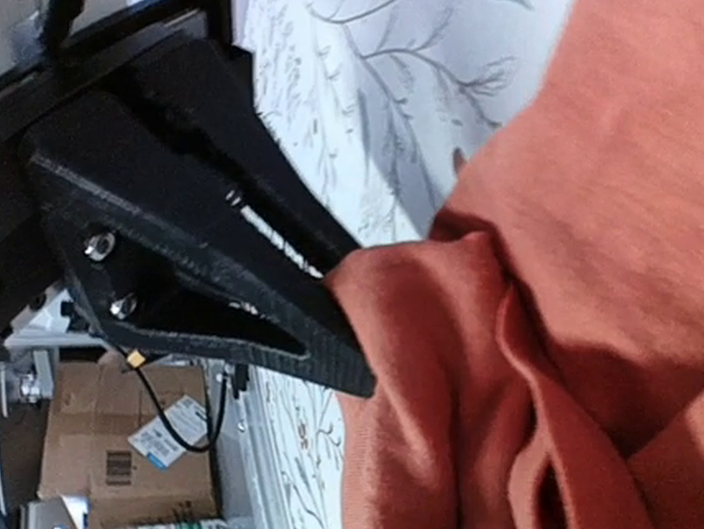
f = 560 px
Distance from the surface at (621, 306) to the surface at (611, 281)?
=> Just about 0.3 cm.
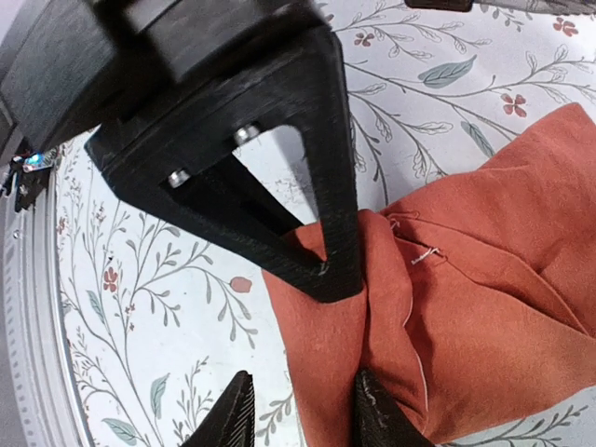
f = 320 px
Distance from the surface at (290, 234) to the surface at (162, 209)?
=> Just about 4.2 cm.
